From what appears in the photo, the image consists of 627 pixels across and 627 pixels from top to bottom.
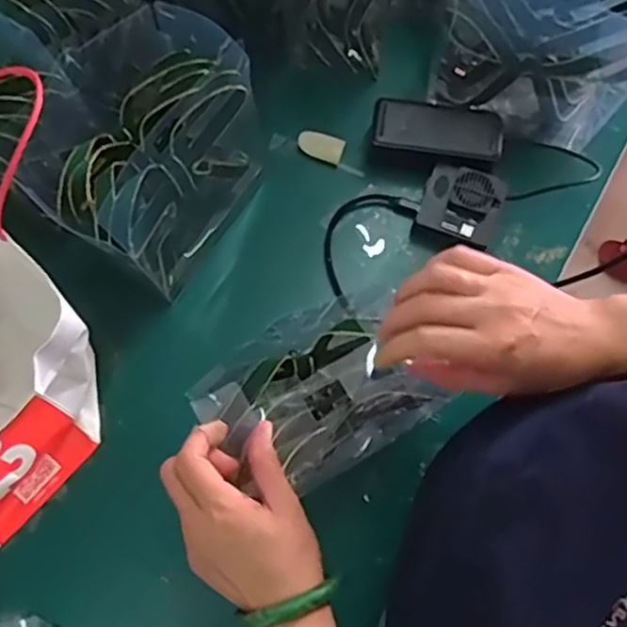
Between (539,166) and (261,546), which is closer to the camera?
(261,546)

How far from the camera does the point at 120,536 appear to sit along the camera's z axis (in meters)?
0.631

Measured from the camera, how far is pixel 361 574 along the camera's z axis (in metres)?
0.614

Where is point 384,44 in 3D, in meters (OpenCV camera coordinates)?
(0.078, -0.297, 0.740)

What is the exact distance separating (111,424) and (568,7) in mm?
570

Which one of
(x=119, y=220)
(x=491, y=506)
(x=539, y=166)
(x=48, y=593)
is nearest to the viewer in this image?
(x=491, y=506)

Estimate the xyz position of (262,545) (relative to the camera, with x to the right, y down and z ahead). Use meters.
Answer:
(-0.032, 0.145, 0.420)

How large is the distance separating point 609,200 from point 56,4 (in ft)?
4.219

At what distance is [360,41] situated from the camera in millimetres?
723

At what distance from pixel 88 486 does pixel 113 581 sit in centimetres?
9.1

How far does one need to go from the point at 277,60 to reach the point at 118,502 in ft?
1.603

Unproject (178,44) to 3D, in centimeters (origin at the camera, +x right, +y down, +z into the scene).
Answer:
(-11.7, -23.3, 58.0)

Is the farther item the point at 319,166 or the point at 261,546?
the point at 319,166

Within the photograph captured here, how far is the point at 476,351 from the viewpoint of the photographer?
409mm

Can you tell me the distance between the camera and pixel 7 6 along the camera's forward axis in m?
0.567

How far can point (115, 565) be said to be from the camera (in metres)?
0.629

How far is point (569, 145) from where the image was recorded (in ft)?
2.265

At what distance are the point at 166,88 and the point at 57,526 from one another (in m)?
0.414

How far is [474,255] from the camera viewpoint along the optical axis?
1.446 ft

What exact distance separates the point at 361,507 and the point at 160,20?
0.469 meters

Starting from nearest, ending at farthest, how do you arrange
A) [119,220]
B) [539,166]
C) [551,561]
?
[551,561]
[119,220]
[539,166]

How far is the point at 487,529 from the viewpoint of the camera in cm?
38.7

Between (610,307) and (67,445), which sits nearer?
(610,307)
